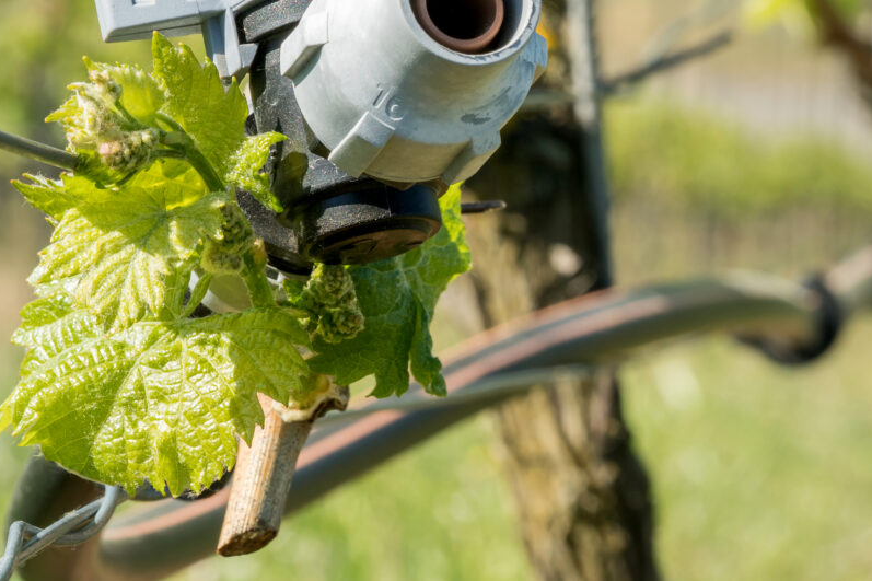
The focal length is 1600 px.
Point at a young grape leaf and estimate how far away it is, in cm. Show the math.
Pixel: (149, 392)
Edges: (1, 405), (305, 376)
Apparent span = √((305 - 1)² + (405 - 376)²) = 305 px
Real span ≈ 5.5 cm
Distance from the camera = focal length · real span / apparent span = 1600 · 5.5 / 305 = 28.9 cm
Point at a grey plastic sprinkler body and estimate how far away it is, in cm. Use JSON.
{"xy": [341, 55], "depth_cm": 27.5}
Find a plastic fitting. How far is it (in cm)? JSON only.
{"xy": [417, 53], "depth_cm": 26.4}
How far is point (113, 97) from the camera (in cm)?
27.0
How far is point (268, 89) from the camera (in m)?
0.299
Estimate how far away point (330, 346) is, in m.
0.309
